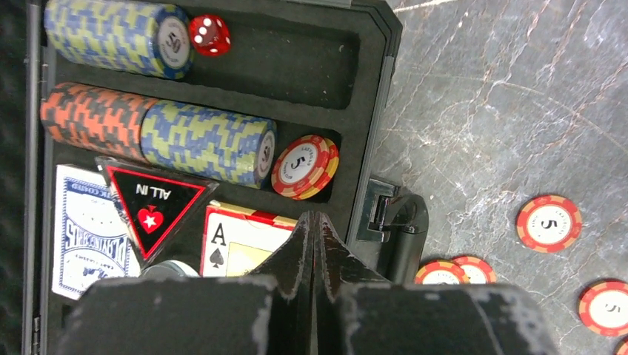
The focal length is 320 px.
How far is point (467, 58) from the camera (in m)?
0.207
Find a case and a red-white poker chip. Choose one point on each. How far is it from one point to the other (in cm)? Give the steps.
Case: pixel (304, 72), depth: about 19.2 cm
Red-white poker chip: pixel (548, 218), depth: about 21.2 cm
Difference across the image: about 18.6 cm
Depth difference = 21.2 - 19.2 = 2.0 cm
Total distance = sqrt(difference across the image^2 + depth difference^2) = sqrt(18.6^2 + 2.0^2) = 18.7 cm
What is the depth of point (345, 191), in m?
0.174
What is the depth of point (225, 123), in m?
0.168
